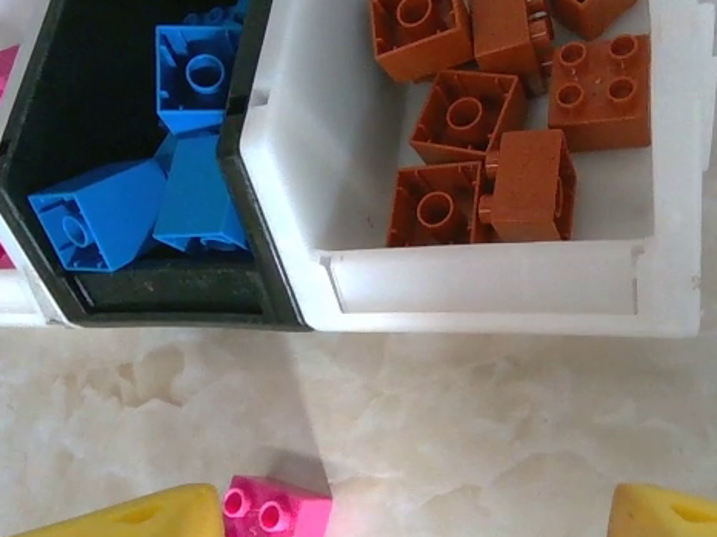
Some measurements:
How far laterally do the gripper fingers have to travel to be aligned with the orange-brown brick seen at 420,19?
right: 3 millimetres

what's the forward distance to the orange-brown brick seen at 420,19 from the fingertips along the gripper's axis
171 millimetres

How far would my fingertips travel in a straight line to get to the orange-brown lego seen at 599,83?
157 millimetres

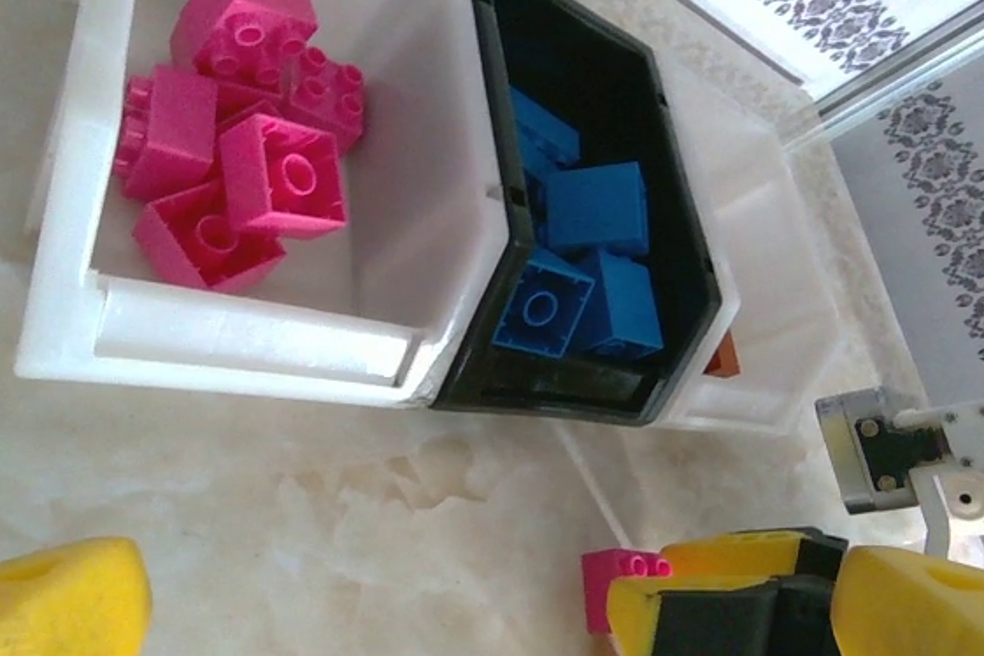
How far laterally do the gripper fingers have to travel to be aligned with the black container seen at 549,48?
right: 27 millimetres

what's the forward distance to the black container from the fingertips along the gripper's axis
272 millimetres

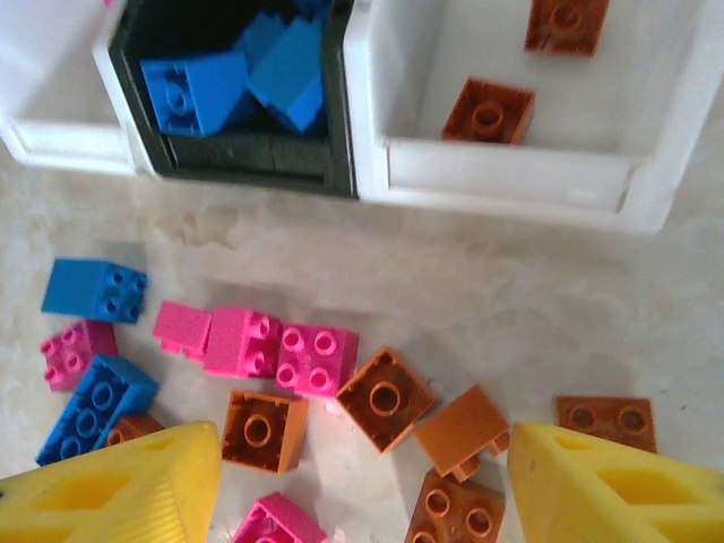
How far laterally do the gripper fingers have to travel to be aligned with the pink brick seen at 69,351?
left: 164 millimetres

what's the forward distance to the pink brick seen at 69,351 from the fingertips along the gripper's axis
136 millimetres

